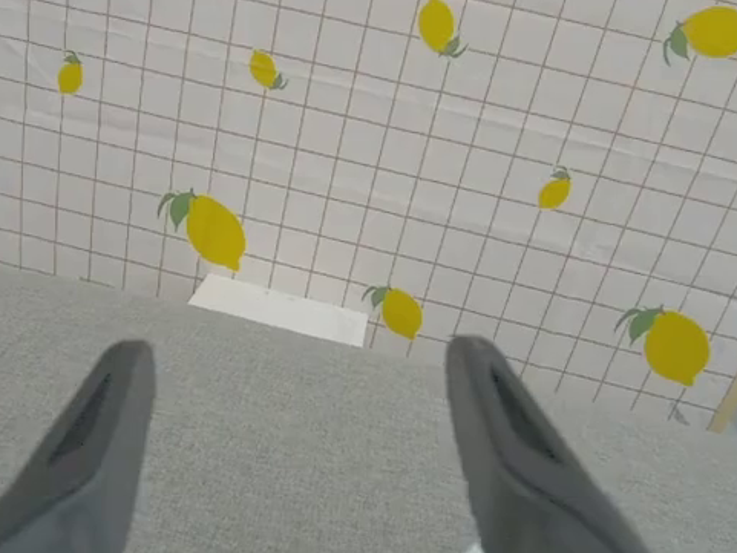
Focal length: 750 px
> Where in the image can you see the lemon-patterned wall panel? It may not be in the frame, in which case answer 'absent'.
[334, 92]
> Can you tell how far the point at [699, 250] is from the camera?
0.945 m
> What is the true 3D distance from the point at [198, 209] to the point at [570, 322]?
0.498 m
